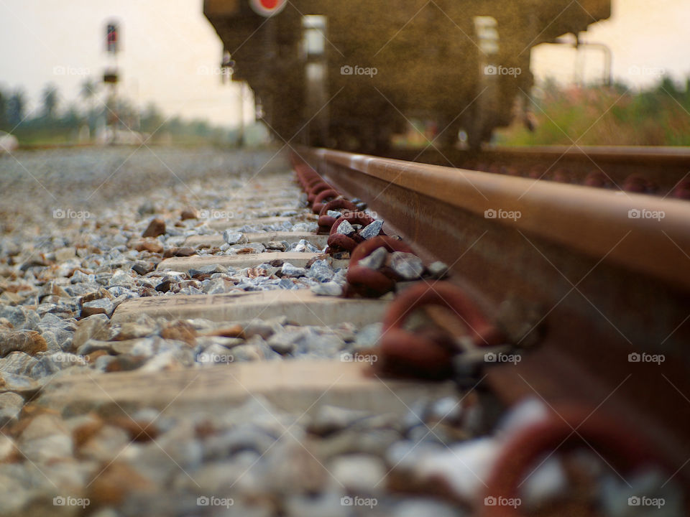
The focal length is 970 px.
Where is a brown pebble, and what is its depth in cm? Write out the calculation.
Position in the image: (116, 485)
Endpoints: (88, 494), (147, 478)
Span in the image = √((147 − 88)² + (494 − 478)²) = 61 px
Actual span ≈ 4.3 cm
Depth = focal length × actual span / span in the image = 970 × 4.3 / 61 = 68.4 cm
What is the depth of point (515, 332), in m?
0.807
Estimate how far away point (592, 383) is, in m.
0.717
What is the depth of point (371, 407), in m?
0.772
